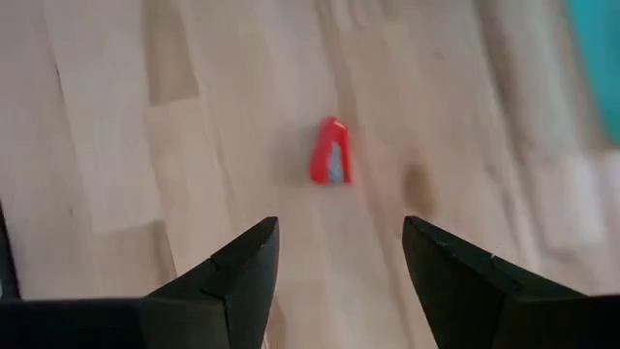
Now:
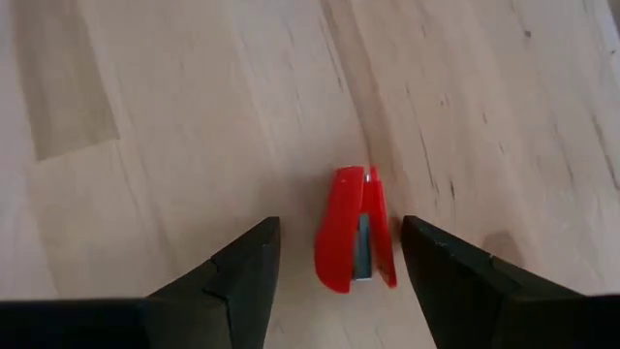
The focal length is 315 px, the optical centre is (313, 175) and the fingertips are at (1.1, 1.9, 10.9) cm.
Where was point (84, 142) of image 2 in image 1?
[181, 95]
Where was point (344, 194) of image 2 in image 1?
[327, 139]
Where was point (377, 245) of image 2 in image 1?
[343, 162]
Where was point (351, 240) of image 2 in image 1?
[329, 163]
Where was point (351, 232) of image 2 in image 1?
[329, 159]
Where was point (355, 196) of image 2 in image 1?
[333, 139]
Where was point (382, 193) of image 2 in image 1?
[347, 135]
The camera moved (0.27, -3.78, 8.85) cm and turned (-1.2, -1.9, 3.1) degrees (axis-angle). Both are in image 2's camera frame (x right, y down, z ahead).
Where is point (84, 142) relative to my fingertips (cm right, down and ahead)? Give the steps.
Match in image 1: (181, 95)
Lens distortion: small
Corrected for the turn = (181, 95) rotated by (1.2, 1.9, -3.1) degrees = (188, 96)
Parallax in x = 188 - 84 = 104 px
Pixels from centre = 188 - 313 = -125 px
Depth = (focal length * move right - pixels from centre * move ahead) / parallax = (315 * 0.27 - (-125) * 8.85) / 104 = (85.05 - (-1106.25)) / 104 = 1191.3 / 104 = 11.5 cm
Right of the camera = (x - centre x) * depth / focal length = (84 - 313) * 11.5 / 315 = -8.4 cm
Down from the camera = (y - centre y) * depth / focal length = (142 - 175) * 11.5 / 315 = -1.2 cm
From the fingertips = (right, down, depth) - fingertips = (-8.4, -1.2, 11.5) - (1.1, 1.9, 10.9) = (-9.5, -3.1, 0.6) cm
Between the fingers? no
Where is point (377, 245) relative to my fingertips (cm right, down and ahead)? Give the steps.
Match in image 1: (343, 162)
Lens distortion: small
Corrected for the turn = (343, 162) rotated by (1.2, 1.9, -3.1) degrees = (353, 153)
Parallax in y = 153 - 245 = -92 px
Pixels from centre = 153 - 175 = -22 px
Depth = (focal length * move down - pixels from centre * move ahead) / parallax = (315 * (-3.78) - (-22) * 8.85) / (-92) = (-1190.7 - (-194.7)) / (-92) = -996 / (-92) = 10.8 cm
Right of the camera = (x - centre x) * depth / focal length = (377 - 313) * 10.8 / 315 = 2.2 cm
Down from the camera = (y - centre y) * depth / focal length = (245 - 175) * 10.8 / 315 = 2.4 cm
From the fingertips = (right, down, depth) - fingertips = (2.2, 2.4, 10.8) - (1.1, 1.9, 10.9) = (1.1, 0.5, -0.1) cm
Between the fingers? yes
